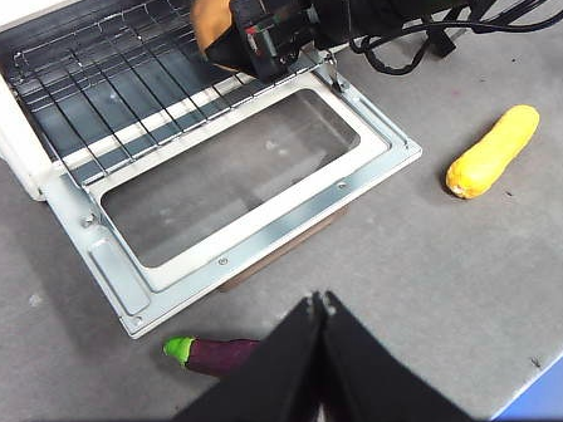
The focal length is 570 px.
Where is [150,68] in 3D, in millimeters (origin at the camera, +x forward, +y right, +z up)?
(573, -130, 142)

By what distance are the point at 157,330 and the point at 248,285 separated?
0.261ft

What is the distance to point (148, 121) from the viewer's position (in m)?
0.517

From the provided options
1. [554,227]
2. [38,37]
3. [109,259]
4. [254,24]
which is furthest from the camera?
[38,37]

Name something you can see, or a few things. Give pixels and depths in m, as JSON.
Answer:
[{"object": "dark grey table", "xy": [513, 271], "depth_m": 0.484}, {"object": "potato", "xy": [218, 11], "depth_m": 0.450}]

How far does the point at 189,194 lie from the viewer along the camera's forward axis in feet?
1.747

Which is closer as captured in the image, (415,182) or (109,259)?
(109,259)

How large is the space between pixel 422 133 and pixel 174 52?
0.868 ft

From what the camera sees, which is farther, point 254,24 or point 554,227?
point 554,227

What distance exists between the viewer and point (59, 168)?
48.8 cm

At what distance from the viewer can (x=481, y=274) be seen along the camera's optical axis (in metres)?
0.484

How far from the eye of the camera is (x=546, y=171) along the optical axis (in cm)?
54.0

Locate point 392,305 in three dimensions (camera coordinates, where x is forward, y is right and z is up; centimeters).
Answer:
(47.1, 9.2, -7.9)

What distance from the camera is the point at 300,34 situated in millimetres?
426

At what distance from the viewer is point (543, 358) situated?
445mm

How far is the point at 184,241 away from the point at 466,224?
9.99 inches

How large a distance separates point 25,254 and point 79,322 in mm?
83

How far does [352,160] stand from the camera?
50.0 cm
